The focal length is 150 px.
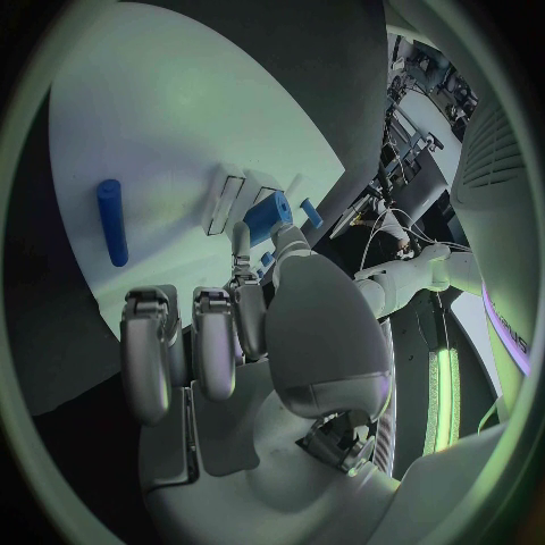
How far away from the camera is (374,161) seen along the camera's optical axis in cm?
36.8

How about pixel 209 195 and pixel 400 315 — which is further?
pixel 400 315

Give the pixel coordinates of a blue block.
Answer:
(268, 214)

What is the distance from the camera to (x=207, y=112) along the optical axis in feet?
0.22

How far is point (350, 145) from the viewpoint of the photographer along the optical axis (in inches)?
8.33

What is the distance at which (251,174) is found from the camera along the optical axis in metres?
0.12

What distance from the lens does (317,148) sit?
0.535 feet

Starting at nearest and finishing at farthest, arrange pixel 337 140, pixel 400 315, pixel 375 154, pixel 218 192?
pixel 218 192
pixel 337 140
pixel 375 154
pixel 400 315

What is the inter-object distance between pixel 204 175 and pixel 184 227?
0.04 m

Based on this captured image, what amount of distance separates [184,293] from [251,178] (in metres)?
0.17

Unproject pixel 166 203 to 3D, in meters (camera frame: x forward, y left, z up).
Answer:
(0.094, 0.076, 0.040)

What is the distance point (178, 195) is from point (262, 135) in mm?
77

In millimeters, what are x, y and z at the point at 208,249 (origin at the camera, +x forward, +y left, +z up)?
(176, 73, 22)

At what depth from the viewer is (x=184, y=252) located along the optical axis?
14.9cm

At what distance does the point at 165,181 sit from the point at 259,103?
78mm

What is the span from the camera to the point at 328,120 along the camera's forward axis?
0.14 meters

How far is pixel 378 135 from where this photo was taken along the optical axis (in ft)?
0.79

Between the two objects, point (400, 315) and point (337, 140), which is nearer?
point (337, 140)
